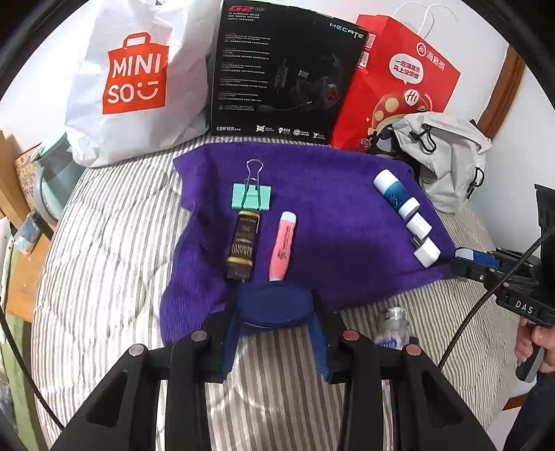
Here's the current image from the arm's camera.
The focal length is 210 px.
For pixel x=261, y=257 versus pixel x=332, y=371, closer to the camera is pixel x=332, y=371.
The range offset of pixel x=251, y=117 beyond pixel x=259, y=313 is twenty-one centimetres.
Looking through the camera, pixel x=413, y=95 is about twenty-four centimetres away.
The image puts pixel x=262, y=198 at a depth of twenty-three centimetres.
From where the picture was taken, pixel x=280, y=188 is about twenty-six centimetres away.
